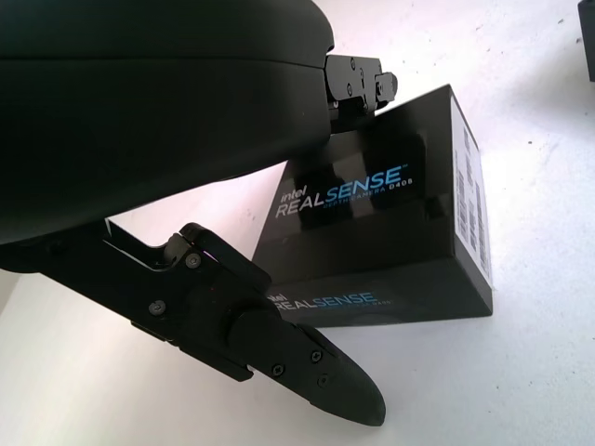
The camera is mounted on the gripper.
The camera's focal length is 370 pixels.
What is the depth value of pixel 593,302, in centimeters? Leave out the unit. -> 11.3
